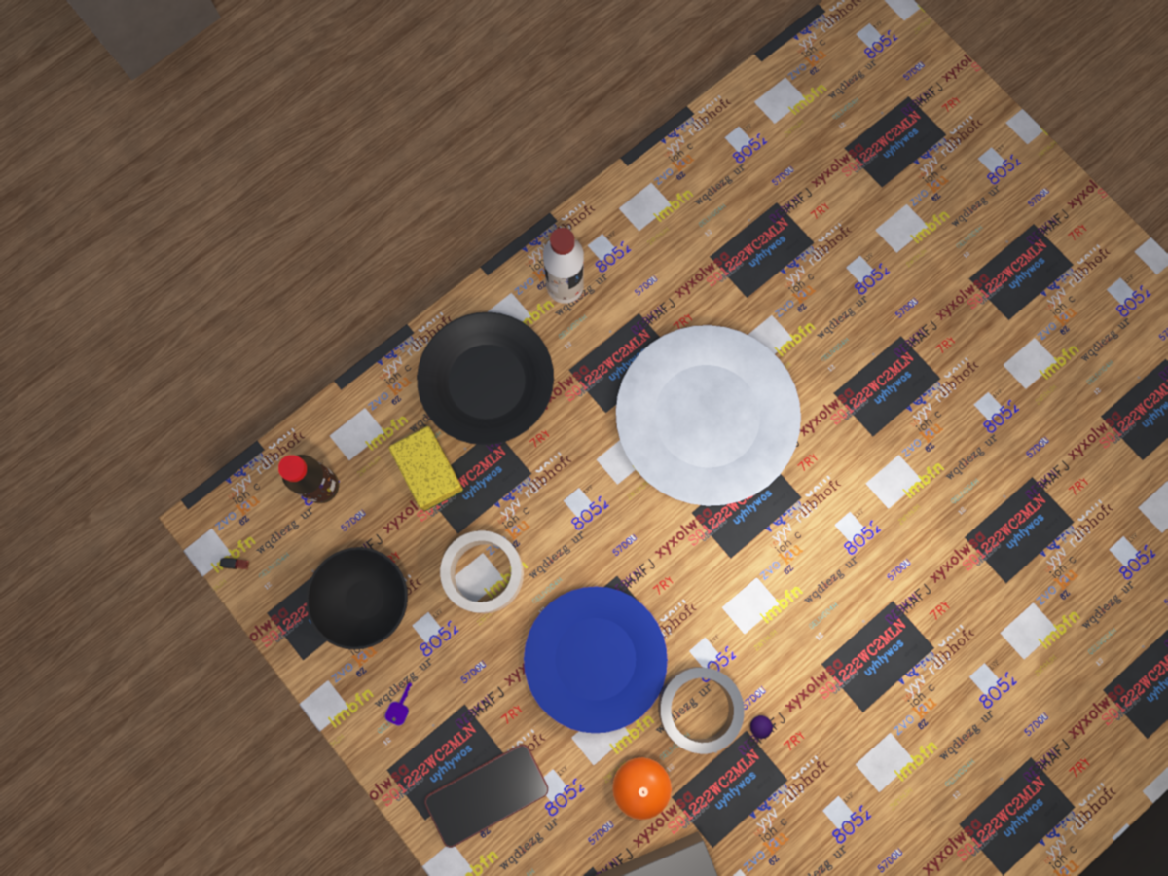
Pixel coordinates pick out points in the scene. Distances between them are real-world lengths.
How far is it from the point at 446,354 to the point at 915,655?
0.72 meters

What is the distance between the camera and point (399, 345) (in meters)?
1.39

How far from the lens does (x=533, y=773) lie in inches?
50.00

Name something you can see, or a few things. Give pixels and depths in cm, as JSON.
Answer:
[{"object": "plate", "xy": [595, 660], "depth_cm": 130.1}, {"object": "key", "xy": [398, 710], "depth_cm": 129.0}]

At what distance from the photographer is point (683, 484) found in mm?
1337

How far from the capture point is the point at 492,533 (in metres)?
1.29

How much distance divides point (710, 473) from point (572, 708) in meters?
0.34

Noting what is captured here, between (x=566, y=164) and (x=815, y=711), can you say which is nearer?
(x=815, y=711)

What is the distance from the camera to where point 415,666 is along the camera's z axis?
4.277ft

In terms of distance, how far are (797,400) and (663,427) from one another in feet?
0.59

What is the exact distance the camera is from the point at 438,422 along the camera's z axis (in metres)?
1.34

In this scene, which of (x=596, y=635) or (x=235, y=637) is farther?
(x=235, y=637)

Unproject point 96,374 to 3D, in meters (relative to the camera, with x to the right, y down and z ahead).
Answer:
(-0.994, -0.130, 2.111)

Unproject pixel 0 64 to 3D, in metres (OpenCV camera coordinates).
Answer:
(-1.268, -0.811, 2.248)

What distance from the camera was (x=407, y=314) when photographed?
2.14 m

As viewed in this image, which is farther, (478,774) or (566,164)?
(566,164)

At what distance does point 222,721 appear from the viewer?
6.483 feet

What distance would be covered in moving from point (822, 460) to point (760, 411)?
4.08 inches
